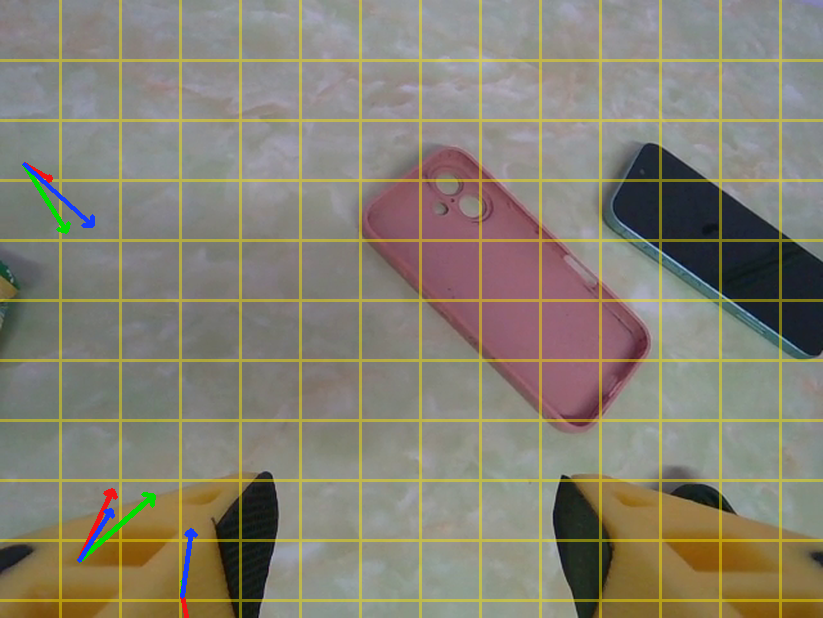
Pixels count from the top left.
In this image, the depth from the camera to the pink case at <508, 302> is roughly 251mm.
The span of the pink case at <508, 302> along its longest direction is 152mm.
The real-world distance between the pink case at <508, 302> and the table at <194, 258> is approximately 149mm.
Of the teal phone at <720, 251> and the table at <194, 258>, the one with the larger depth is the teal phone.
